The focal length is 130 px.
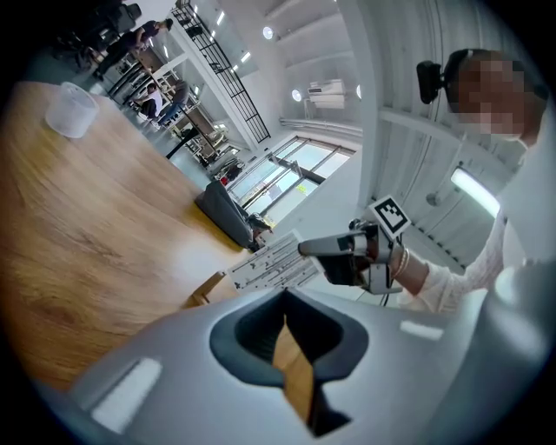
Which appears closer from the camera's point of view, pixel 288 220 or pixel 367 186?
pixel 367 186

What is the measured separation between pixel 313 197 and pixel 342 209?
787 millimetres

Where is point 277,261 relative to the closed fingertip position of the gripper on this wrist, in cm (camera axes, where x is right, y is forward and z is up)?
(-1.3, 10.2, -1.2)

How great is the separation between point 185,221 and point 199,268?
6.35 inches

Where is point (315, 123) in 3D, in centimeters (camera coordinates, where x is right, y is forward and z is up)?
(139.5, 440.6, 390.1)

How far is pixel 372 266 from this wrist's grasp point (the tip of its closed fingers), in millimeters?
149

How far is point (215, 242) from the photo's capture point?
39.3 cm

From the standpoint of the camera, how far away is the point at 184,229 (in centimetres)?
29.1

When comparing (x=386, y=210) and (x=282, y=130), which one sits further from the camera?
(x=282, y=130)

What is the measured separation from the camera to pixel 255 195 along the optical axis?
427.1 centimetres

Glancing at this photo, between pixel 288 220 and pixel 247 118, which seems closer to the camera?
pixel 288 220

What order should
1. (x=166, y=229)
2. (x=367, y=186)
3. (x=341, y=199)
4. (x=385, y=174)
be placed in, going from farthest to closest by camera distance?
(x=341, y=199), (x=367, y=186), (x=385, y=174), (x=166, y=229)

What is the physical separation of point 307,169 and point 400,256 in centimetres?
450.7

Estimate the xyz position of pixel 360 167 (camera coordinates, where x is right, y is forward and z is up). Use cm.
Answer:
(213.5, 306.6, 147.2)

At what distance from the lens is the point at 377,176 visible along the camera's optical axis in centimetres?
198.1

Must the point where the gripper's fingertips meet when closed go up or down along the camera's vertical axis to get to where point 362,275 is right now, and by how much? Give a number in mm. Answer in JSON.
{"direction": "down", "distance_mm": 32}

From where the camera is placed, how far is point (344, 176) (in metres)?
3.119

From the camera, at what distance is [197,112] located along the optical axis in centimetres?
381.2

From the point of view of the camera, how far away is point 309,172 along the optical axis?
4118mm

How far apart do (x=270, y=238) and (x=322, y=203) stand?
148.3 cm

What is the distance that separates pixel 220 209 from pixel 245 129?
239.63 inches

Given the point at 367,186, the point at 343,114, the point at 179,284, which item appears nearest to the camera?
the point at 179,284

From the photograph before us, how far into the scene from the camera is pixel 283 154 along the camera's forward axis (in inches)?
199.06

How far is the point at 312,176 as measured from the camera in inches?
157.97

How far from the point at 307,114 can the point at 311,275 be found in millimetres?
6381

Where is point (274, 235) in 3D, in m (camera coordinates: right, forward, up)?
(-0.155, 3.090, -0.335)

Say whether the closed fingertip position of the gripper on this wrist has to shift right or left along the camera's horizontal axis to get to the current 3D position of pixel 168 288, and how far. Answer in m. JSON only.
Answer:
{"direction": "left", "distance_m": 0.172}
